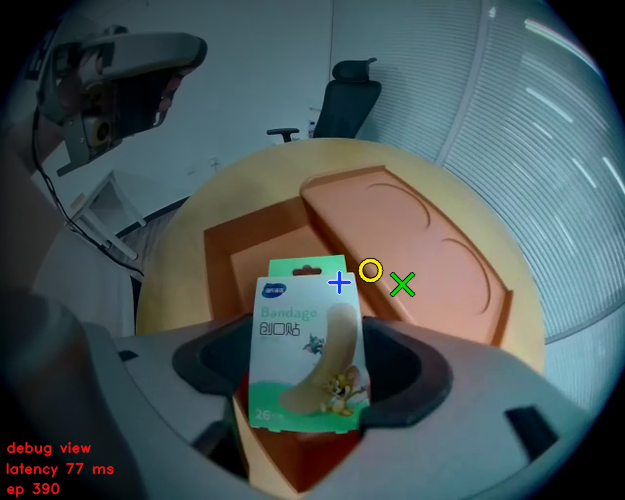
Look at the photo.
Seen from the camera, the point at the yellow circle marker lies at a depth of 4.5 inches.
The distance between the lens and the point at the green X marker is 4.3 inches.
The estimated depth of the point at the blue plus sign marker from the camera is 2.9 inches.
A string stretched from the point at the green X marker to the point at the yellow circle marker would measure 1.2 inches.
